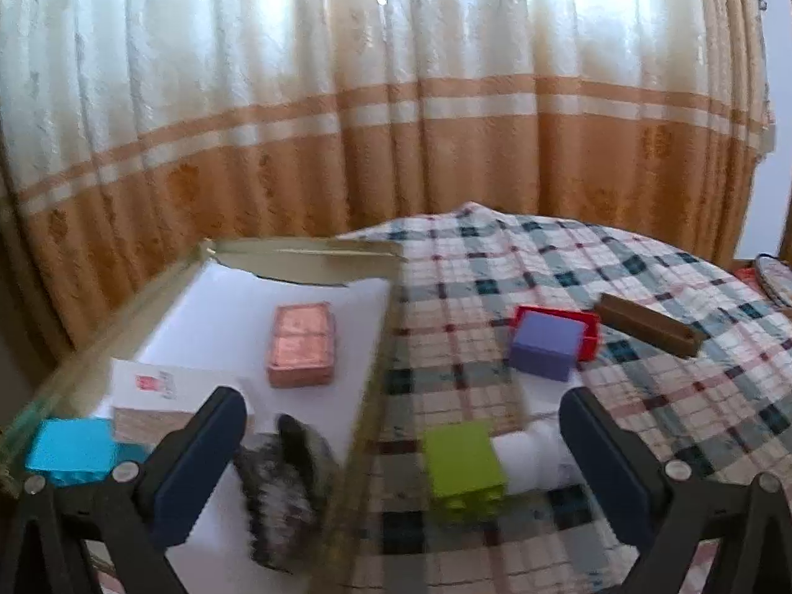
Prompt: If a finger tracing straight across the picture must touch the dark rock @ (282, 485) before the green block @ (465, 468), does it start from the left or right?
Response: left

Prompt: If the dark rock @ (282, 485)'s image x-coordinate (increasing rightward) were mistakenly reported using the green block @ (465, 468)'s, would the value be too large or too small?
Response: too large

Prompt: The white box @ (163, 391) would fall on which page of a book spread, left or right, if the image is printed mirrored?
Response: right

